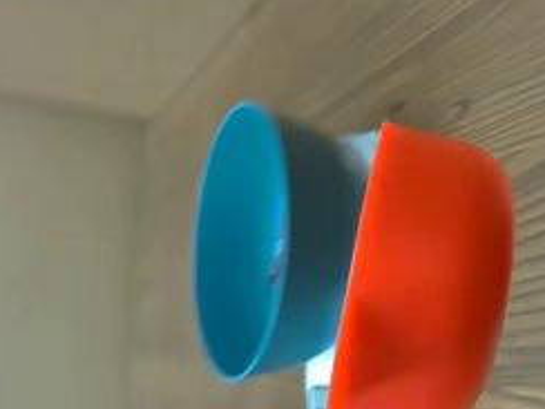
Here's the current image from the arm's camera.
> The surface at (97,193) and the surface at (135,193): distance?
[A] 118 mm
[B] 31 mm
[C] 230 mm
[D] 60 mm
[D]
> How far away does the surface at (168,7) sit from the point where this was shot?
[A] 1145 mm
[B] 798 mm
[B]
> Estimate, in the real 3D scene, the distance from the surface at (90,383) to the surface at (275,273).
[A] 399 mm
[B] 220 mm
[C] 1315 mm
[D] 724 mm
[D]
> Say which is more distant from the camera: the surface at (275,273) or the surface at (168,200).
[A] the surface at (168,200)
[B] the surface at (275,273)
[A]
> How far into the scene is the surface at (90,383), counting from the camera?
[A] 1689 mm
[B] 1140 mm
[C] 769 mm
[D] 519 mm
[B]
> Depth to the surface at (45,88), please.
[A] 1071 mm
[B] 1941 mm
[A]
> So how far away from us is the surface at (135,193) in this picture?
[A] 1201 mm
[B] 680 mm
[A]
